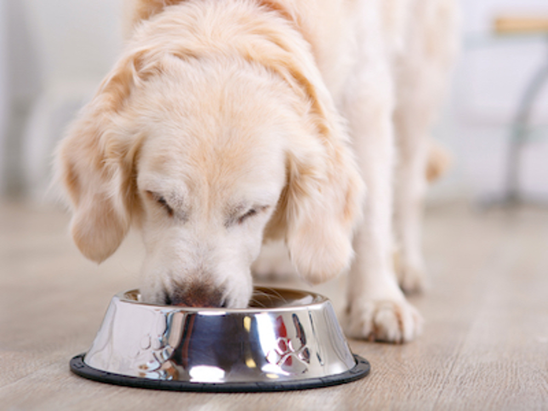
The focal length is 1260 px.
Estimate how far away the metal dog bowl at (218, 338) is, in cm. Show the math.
Edge pixels: (69, 363), (369, 363)
Physical size ≈ 23.3 cm
Size in the image = 369 - 69 = 300 px
Distance = focal length · physical size / size in the image = 1260 · 23.3 / 300 = 97.9 cm
